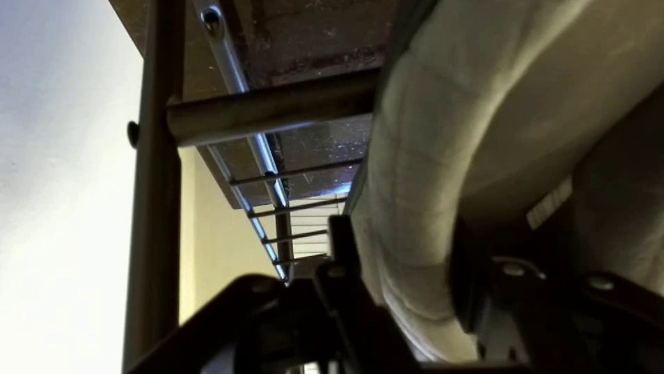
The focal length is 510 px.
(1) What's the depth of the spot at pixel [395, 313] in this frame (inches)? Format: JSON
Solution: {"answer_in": 6.3}
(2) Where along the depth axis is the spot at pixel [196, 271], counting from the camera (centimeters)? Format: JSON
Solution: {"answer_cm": 121.6}
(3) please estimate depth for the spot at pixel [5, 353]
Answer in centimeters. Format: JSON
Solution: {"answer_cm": 54.1}
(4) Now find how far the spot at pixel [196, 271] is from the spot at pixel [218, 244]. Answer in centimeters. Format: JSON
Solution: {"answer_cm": 9.1}
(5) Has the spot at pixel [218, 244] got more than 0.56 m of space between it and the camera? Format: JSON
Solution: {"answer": true}
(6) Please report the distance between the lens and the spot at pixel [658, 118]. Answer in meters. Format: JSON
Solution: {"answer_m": 0.133}
